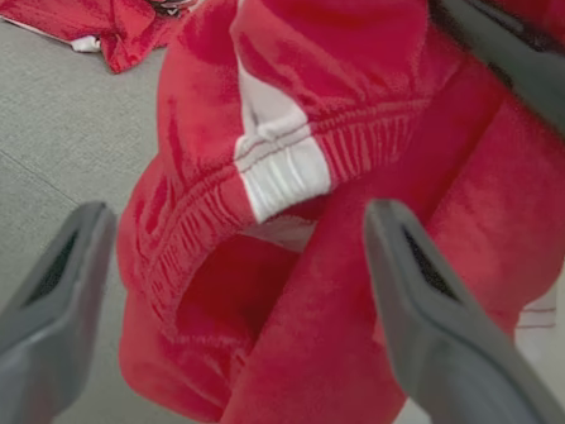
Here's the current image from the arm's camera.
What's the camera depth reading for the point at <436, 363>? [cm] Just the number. 8.2
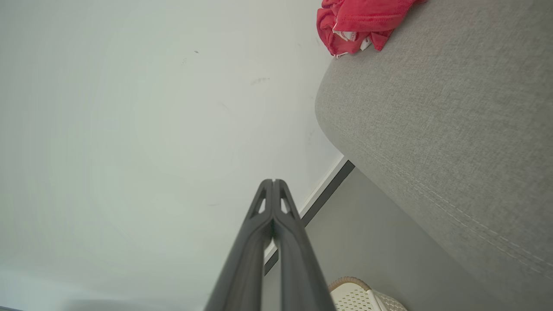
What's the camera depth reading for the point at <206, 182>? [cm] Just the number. 67.5
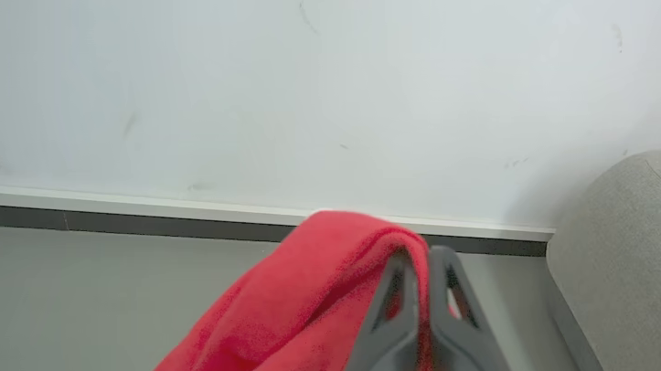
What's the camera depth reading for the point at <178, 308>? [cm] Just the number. 62.1
